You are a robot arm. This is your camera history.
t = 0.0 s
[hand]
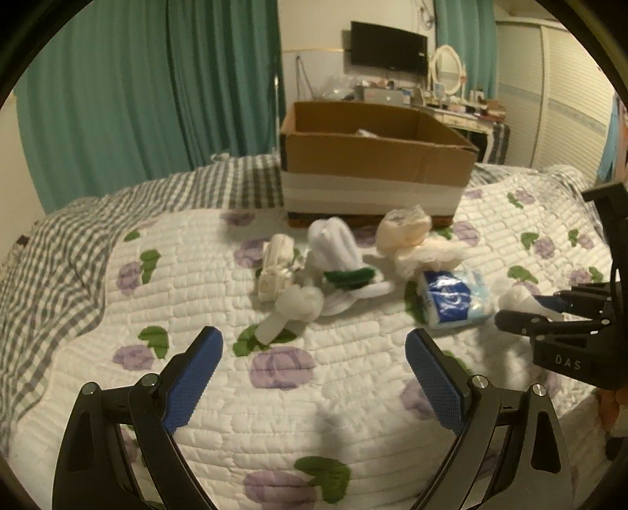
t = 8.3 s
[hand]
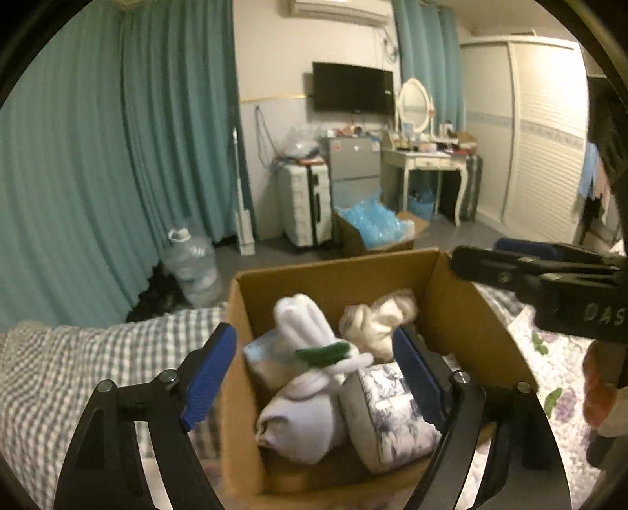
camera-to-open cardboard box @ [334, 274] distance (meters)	0.221
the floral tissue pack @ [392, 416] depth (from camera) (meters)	0.127
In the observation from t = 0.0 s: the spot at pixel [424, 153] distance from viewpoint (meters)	0.198
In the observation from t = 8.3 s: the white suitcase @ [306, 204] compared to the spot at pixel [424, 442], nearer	spot at pixel [424, 442]
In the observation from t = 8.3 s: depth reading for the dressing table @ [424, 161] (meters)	1.595
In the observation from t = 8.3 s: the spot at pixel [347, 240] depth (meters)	1.555
